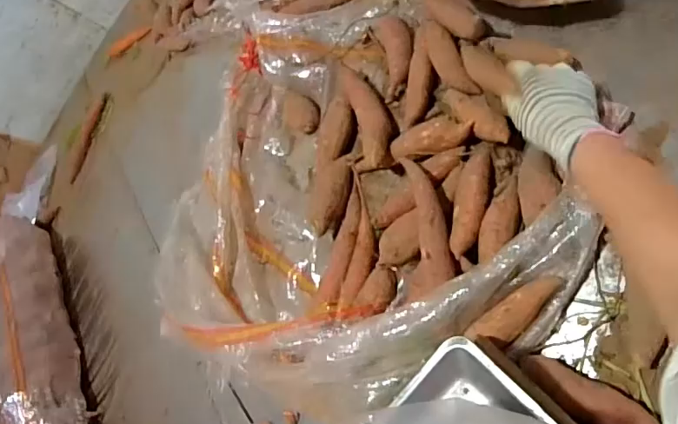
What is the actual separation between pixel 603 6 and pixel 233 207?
22.23 inches

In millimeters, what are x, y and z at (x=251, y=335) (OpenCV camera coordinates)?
(-103, 141, 601)

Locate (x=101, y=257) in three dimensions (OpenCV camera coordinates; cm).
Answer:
(-49.4, 8.6, 102.6)

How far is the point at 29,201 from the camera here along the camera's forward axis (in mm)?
1293

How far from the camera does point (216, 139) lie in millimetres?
820

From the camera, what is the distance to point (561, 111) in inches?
17.87

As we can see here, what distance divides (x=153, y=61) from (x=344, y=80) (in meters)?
0.618

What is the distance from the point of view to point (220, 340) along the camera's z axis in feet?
2.128

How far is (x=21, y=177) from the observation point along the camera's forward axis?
4.826ft

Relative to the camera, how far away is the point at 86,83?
1.337m

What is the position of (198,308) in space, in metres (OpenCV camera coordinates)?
(-0.192, 0.128, 0.701)

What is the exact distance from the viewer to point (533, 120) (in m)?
0.471

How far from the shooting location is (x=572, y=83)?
0.463 meters

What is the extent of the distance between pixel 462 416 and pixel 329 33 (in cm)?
60.6

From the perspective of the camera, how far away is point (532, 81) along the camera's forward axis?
1.584 feet

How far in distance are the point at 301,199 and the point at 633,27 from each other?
482 millimetres

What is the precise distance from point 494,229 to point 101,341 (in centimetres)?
78.2
